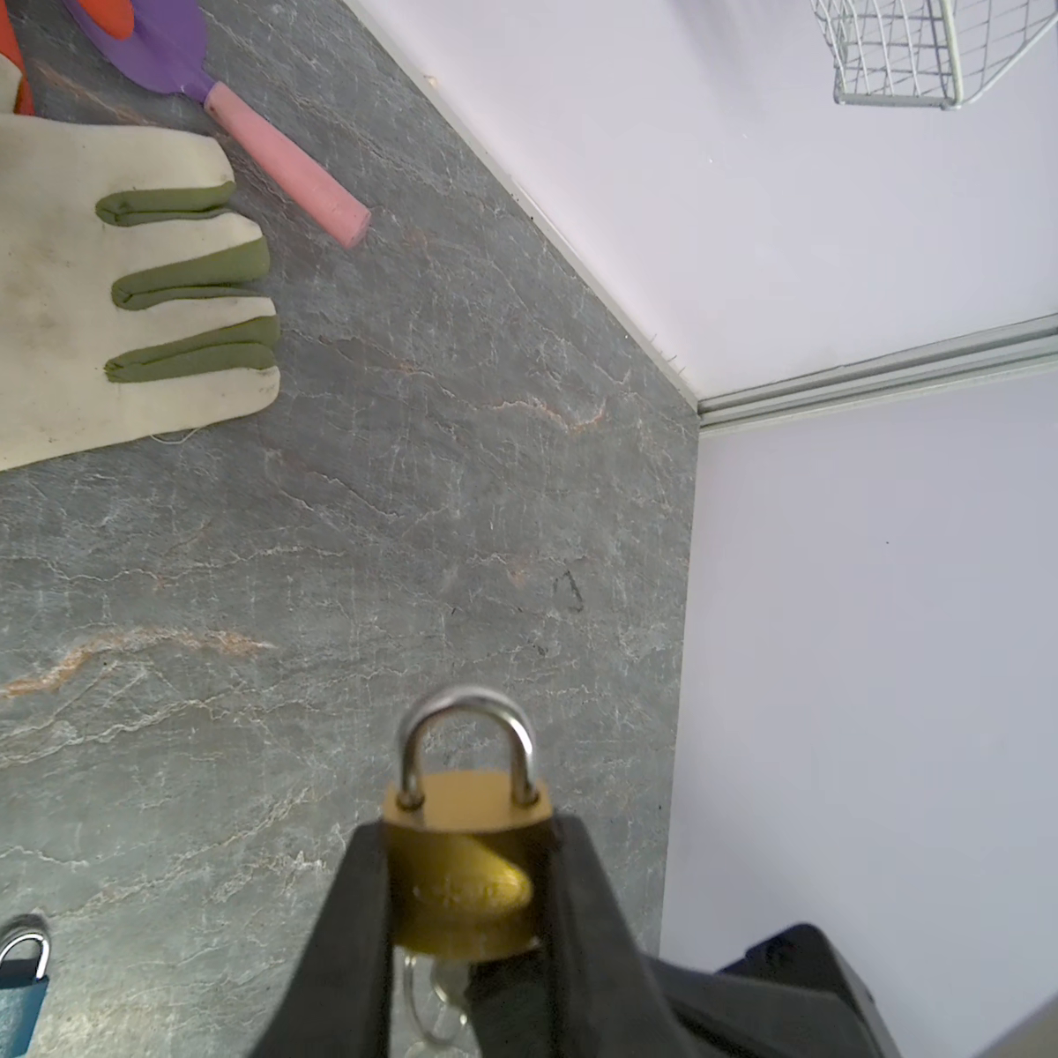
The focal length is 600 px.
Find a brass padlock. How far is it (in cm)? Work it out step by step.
Pixel: (465, 821)
Endpoints: (382, 815), (550, 831)
Span in pixels = √((550 - 382)² + (831 - 815)²) = 169 px
Actual span ≈ 2.3 cm
Distance = focal length × actual span / span in pixels = 600 × 2.3 / 169 = 8.2 cm
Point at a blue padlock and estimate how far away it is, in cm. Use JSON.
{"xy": [12, 989], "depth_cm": 23.8}
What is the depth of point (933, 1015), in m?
0.494
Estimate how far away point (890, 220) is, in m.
0.531
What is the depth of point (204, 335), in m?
0.311
